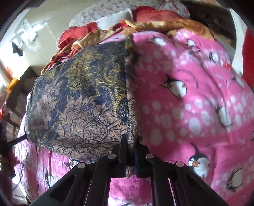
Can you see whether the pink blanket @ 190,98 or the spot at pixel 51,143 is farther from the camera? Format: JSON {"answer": "spot at pixel 51,143"}
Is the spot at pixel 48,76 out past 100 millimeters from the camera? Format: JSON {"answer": true}
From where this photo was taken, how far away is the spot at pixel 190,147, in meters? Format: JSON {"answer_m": 0.104}
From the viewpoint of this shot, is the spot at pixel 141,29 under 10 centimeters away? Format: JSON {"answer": false}
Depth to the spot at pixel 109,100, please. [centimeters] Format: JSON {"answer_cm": 13.7}
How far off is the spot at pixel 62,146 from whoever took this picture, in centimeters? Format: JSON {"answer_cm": 14.1}
